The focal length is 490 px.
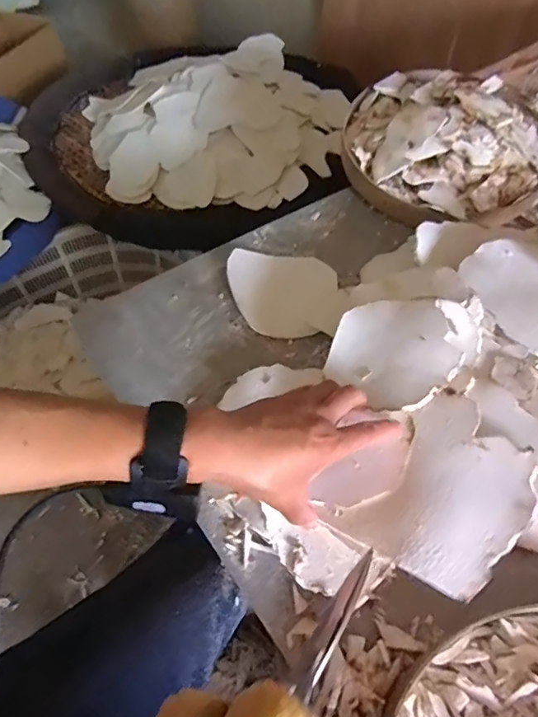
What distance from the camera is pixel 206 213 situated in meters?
1.095

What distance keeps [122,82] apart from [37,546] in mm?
1246

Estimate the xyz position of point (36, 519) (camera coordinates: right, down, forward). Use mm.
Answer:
(-483, 335, 1011)

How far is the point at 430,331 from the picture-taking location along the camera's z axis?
448 mm

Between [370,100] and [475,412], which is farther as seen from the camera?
[370,100]

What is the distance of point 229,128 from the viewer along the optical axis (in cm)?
107.8

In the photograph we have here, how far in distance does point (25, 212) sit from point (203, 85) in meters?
0.498

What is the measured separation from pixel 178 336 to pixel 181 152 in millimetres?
698

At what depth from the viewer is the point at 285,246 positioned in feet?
2.111

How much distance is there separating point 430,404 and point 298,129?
88.5 cm

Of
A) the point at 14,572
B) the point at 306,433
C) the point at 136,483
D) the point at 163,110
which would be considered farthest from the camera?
the point at 163,110

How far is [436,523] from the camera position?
369 mm

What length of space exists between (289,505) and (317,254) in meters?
0.372

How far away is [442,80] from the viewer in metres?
0.677

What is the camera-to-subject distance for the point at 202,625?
505mm

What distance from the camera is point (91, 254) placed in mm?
1131

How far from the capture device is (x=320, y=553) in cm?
40.5

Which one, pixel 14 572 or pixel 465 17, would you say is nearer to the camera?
pixel 14 572

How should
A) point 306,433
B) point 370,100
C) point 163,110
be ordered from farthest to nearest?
point 163,110, point 370,100, point 306,433

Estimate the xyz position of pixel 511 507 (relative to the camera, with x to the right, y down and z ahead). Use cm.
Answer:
(18.4, 11.3, 37.0)

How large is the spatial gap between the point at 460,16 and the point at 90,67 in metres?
1.088

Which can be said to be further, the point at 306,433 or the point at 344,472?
the point at 344,472

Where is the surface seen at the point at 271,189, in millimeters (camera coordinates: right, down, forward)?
(6, -378, 1076)
